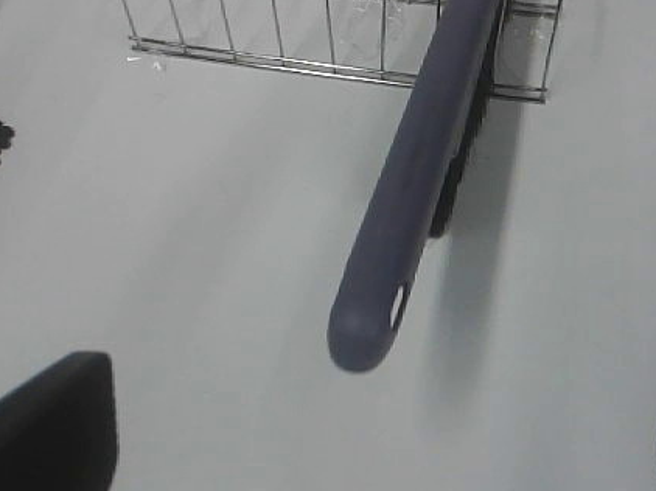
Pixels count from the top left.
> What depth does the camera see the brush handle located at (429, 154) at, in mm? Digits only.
365
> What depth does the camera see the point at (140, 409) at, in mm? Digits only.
439
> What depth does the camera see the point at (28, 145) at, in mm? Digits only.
537
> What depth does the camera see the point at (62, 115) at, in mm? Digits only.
549
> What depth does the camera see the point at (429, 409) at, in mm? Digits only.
425
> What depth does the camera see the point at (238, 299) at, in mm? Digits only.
468
